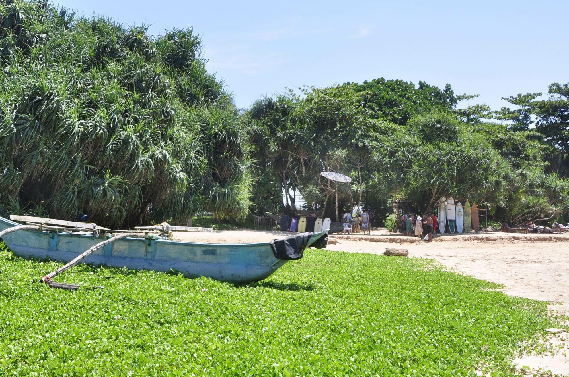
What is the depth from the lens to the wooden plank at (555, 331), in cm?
624.8
